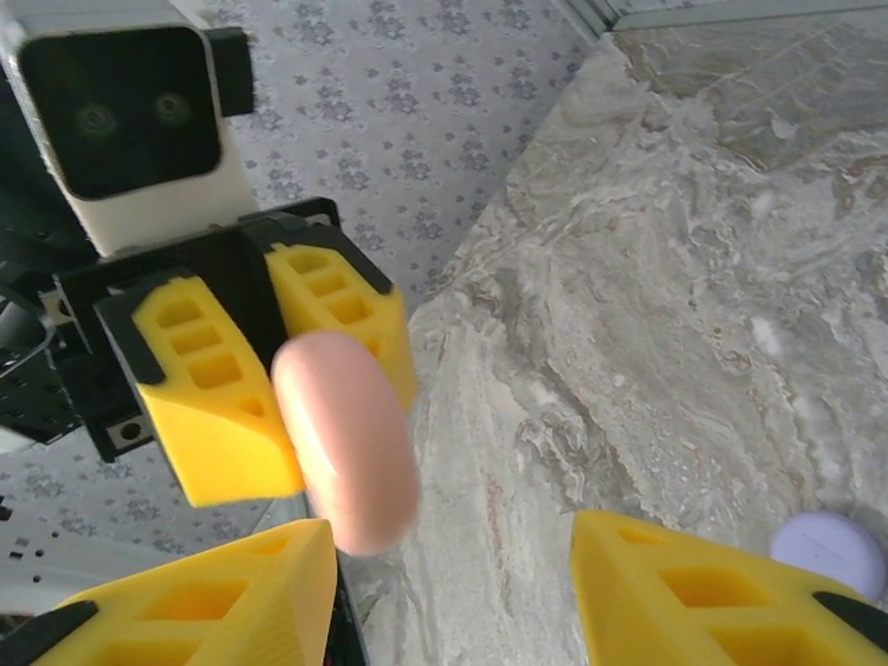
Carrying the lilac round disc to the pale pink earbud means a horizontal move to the left in the frame.
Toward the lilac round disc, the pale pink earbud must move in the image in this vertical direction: down.
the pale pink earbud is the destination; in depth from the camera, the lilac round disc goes closer
